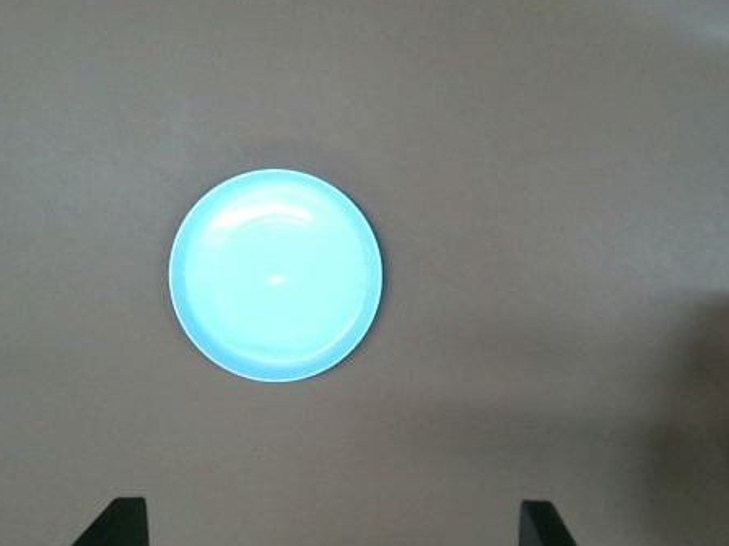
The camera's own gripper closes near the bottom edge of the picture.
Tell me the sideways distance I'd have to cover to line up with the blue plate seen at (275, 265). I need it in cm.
left by 7.6cm
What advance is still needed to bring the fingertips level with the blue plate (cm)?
about 40.2cm
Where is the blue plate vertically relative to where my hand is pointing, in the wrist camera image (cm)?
up by 5.6cm
